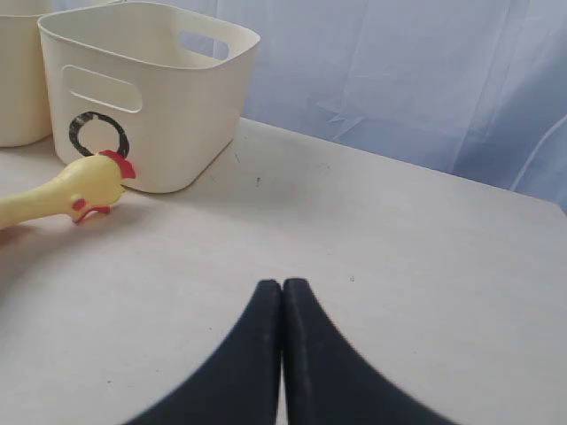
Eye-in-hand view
Need depth of the point at (300,137) from the camera. ~66.5 centimeters
which of the point at (402,411) and the point at (511,92) does the camera see from farther away The point at (511,92)
Is the camera more than 10 centimeters away from the point at (225,368)? No
Given the point at (213,50) and the point at (552,352), return the one closer to the camera. The point at (552,352)
Along the viewing direction, how far away is the point at (462,236)? ~51.2 centimeters
Between the point at (462,236) and the point at (402,411), how far is it? ~49.2 centimeters
If I drew a straight line from the point at (225,368) to the point at (552,352), how long would it be? ~40.3 centimeters
